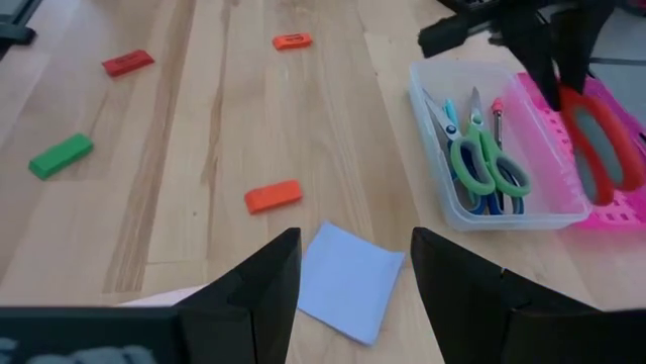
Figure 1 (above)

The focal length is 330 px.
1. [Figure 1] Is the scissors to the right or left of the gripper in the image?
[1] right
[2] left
[1] right
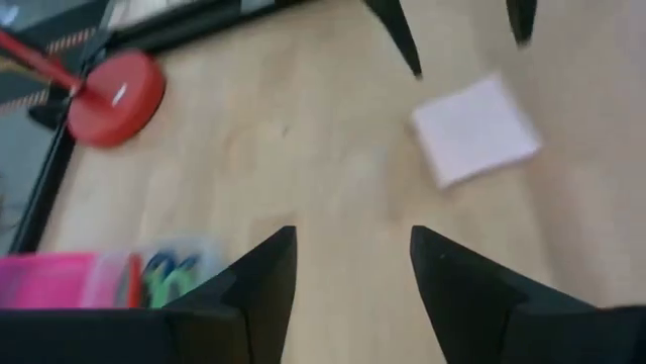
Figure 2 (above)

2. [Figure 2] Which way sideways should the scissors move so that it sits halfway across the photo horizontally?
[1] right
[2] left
[1] right
